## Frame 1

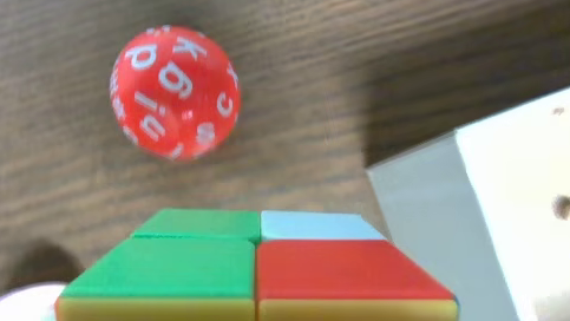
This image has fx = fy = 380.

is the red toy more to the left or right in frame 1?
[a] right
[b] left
[b]
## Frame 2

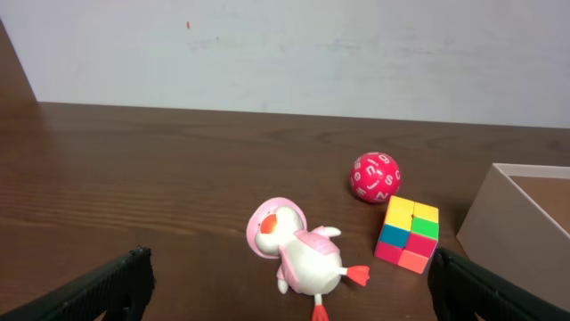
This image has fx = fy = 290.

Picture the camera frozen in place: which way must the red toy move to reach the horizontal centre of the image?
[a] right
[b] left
[b]
